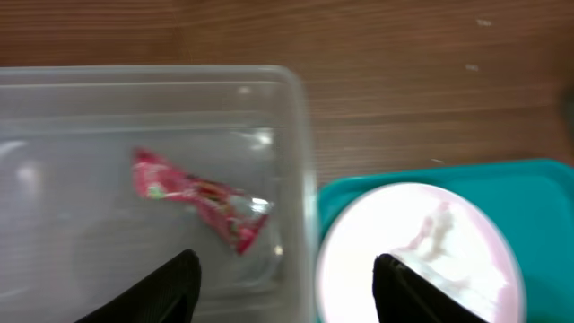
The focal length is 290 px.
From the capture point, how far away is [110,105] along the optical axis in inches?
10.09

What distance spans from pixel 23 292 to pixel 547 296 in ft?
1.623

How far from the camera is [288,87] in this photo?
21.2 cm

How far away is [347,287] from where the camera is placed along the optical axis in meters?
0.273

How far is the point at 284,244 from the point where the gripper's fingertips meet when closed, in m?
0.193

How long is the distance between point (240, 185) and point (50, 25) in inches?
11.14

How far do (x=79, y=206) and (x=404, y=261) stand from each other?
32.0cm

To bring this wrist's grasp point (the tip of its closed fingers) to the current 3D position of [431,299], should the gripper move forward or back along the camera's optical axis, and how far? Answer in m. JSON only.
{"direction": "back", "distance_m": 0.031}

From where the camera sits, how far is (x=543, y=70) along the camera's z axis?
1.151 ft

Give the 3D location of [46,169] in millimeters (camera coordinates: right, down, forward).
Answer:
(-239, 6, 285)

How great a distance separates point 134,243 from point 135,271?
0.025m

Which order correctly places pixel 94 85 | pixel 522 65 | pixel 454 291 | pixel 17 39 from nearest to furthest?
pixel 94 85, pixel 454 291, pixel 17 39, pixel 522 65

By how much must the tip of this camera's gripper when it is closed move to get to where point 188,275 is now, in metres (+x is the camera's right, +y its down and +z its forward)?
(-0.028, 0.000, -0.010)

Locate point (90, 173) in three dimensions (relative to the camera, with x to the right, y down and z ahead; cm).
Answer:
(-19.7, 1.1, 28.7)

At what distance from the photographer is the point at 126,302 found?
6.0cm

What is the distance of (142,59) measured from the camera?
0.320 metres

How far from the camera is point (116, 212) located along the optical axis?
280 millimetres

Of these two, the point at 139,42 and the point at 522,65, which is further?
the point at 522,65

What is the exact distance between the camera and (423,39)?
0.349 metres

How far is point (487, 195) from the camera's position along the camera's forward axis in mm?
306

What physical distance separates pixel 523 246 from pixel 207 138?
34.3cm

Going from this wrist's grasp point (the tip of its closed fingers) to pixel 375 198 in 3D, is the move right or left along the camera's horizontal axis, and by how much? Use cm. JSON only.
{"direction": "right", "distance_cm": 8.4}

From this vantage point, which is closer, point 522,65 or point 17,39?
point 17,39

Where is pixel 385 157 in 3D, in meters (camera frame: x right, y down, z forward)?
(0.104, -0.005, 0.311)

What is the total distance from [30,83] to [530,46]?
20.30 inches

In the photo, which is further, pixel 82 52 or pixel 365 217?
pixel 82 52

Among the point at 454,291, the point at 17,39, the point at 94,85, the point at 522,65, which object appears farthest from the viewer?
the point at 522,65
